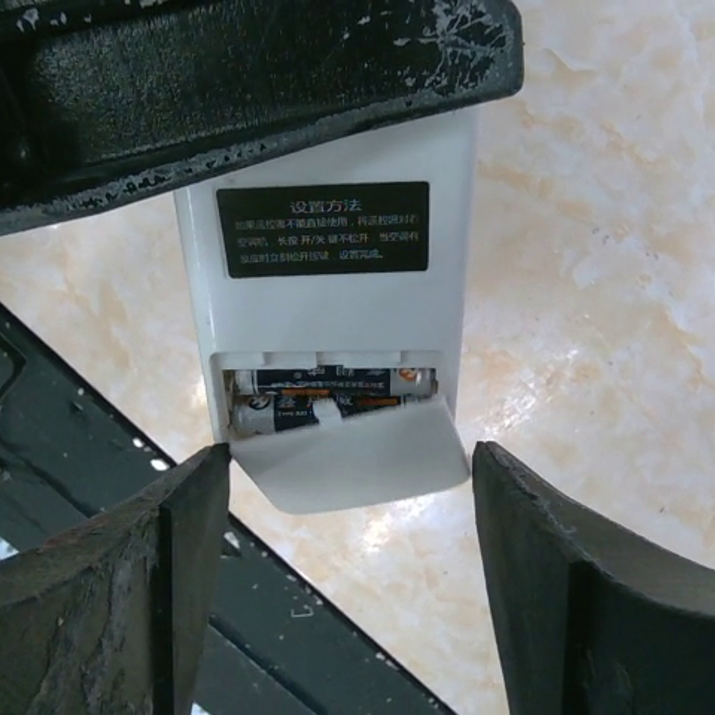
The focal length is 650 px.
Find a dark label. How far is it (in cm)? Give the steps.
Location: (349, 227)
Endpoints: (222, 234), (428, 226)
Apparent size = sqrt((428 - 222)**2 + (234 - 226)**2) = 206 px
Real size ~ 3.7 cm
Distance = focal length * real size / apparent size = 650 * 3.7 / 206 = 11.7 cm
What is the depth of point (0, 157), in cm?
8.4
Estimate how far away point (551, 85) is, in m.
0.321
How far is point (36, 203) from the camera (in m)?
0.087
